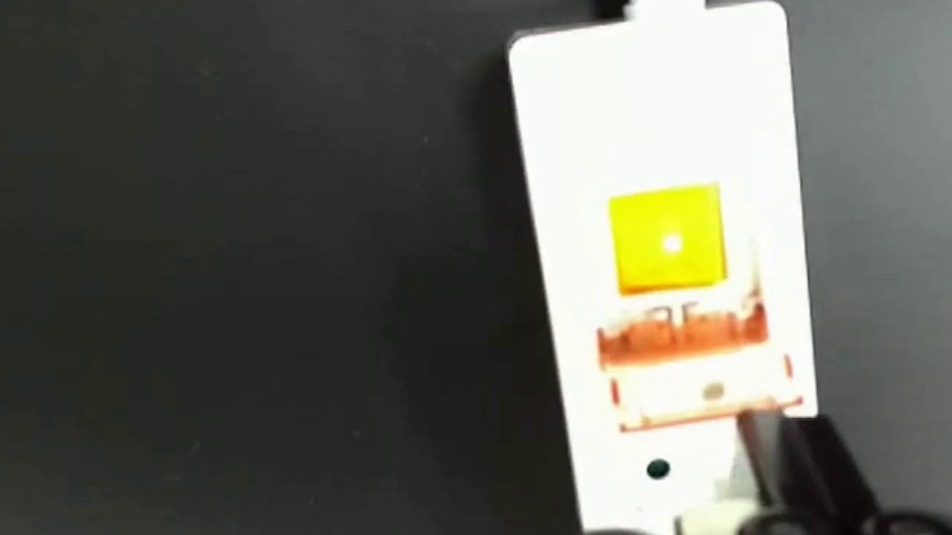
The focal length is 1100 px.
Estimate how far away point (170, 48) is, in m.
0.220
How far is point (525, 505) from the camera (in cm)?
25.3
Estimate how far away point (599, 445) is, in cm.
22.6
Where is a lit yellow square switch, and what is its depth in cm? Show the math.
Pixel: (668, 239)
Edges: (612, 246), (724, 233)
Apparent size = √((724 − 612)² + (246 − 233)²) = 113 px
Real size ≈ 2.1 cm
Depth = focal length × real size / apparent size = 1100 × 2.1 / 113 = 20.4 cm
